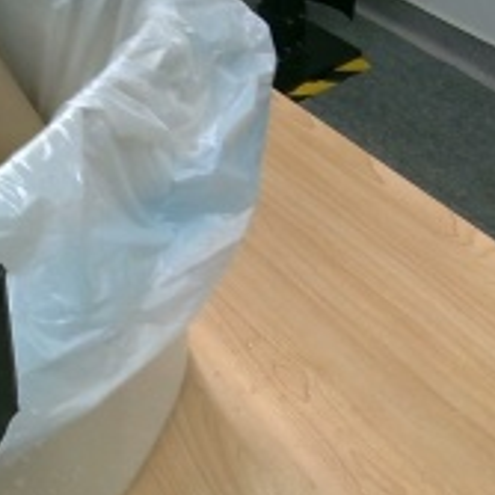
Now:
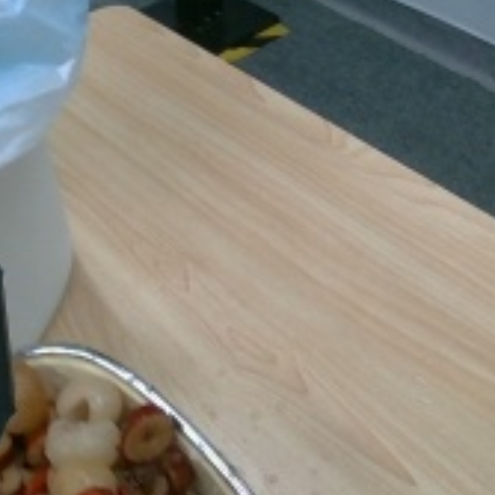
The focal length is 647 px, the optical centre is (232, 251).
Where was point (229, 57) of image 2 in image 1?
[310, 91]
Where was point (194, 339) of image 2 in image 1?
[315, 460]
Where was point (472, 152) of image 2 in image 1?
out of view
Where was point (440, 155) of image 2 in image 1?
out of view
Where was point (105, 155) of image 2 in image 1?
hidden
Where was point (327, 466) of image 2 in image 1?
out of view
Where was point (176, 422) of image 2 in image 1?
out of view
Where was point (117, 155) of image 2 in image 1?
hidden
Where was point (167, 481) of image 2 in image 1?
out of view
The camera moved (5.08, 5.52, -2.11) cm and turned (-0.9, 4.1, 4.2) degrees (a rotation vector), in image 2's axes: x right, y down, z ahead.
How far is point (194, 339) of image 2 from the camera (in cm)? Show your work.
Same point in image 1: (315, 460)
Lens distortion: small
With the camera's turn undone = (315, 460) rotated by (0.9, -4.1, -4.2) degrees = (283, 442)
Parallax in y = 442 - 339 = 103 px
Pixels from centre = 442 - 251 = 191 px
Depth = (focal length × move down - pixels from centre × move ahead) / parallax = (647 × 5.52 - 191 × (-2.11)) / 103 = (3571.44 - (-403.01)) / 103 = 3974.45 / 103 = 38.6 cm
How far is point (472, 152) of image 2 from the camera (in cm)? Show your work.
Same point in image 1: out of view, so can't triangulate
Depth by eye ≈ 136.5 cm
